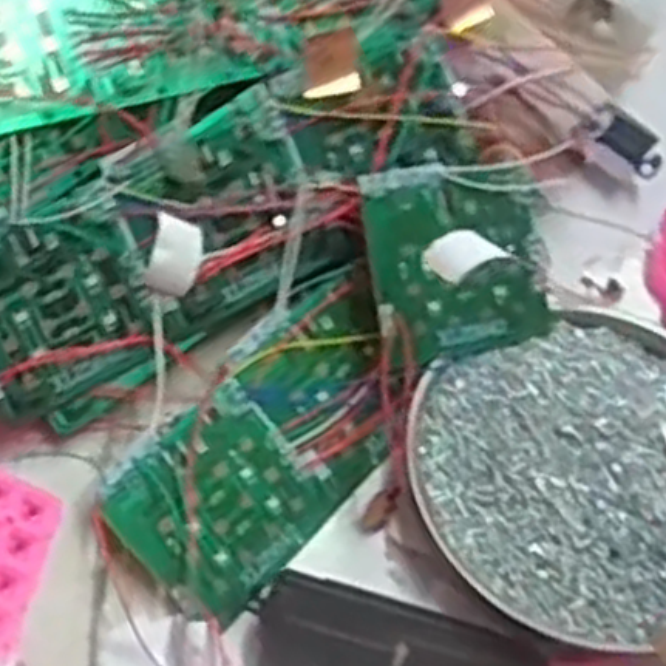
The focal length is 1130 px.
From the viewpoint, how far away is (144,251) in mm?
409

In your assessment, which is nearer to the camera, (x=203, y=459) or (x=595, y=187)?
(x=203, y=459)

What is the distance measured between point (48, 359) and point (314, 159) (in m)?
0.13

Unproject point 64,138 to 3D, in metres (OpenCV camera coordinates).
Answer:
(-0.103, -0.075, 0.424)

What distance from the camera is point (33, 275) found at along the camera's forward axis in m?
0.40

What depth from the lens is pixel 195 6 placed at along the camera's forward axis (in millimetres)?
429

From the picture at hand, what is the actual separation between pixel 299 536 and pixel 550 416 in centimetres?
10.8

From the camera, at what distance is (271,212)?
16.84 inches

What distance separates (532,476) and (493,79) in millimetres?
162

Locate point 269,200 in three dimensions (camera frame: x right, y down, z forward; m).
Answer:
(-0.024, -0.050, 0.427)

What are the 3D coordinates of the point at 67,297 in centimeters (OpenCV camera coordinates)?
(-9.6, -1.3, 40.2)

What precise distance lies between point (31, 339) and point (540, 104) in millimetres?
232

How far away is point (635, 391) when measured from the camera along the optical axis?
17.82 inches

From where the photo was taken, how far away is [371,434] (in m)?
0.45

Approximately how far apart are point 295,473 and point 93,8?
0.628ft

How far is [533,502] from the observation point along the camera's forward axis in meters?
0.44

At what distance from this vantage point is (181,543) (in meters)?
0.40

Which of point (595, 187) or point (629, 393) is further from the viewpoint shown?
point (595, 187)

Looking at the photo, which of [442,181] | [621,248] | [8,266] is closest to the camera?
[8,266]

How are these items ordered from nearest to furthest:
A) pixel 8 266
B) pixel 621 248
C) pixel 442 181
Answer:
pixel 8 266
pixel 442 181
pixel 621 248

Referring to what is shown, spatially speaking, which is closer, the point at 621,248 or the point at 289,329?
the point at 289,329

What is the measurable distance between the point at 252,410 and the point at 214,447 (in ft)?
0.07

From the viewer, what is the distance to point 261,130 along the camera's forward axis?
1.399 ft
